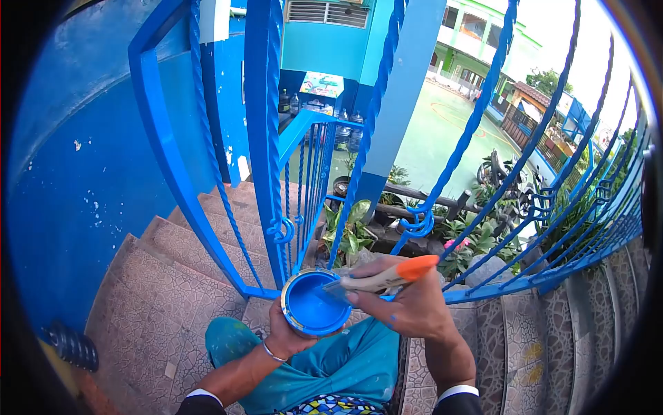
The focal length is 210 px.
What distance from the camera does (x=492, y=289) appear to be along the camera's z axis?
0.51m

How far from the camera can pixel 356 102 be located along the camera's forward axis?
14.477ft

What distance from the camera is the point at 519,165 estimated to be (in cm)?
20.5

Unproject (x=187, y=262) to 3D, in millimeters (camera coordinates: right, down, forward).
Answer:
(-1077, 448, 1237)

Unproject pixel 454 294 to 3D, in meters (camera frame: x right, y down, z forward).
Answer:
(0.382, 0.296, 0.546)

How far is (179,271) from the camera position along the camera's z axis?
3.326 feet

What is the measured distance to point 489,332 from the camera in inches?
20.01

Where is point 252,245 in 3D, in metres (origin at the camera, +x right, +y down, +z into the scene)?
(-0.642, 0.347, 1.567)

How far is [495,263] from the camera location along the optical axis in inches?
28.37

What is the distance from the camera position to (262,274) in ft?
4.23

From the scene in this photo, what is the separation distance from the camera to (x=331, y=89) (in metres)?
3.32

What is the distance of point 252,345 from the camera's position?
0.37m
